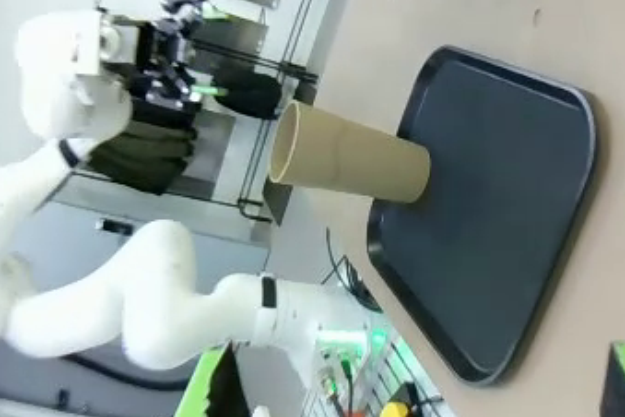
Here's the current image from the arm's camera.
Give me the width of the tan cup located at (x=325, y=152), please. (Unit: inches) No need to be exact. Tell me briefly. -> Roughly 3 in.
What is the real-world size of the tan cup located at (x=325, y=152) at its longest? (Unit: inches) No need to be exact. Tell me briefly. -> My estimate is 7 in.
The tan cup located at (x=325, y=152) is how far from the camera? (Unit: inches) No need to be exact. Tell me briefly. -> Around 26 in.
